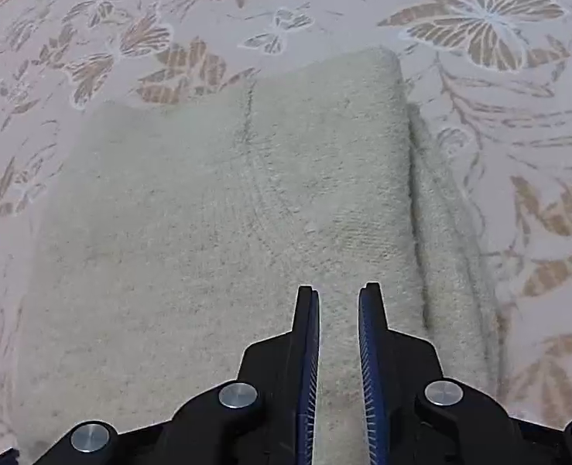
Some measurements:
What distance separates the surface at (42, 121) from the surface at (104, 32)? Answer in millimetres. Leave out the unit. 151
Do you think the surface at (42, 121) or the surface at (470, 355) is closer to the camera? surface at (470, 355)
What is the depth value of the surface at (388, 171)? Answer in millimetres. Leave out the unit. 216
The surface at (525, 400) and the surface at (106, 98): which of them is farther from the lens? surface at (106, 98)
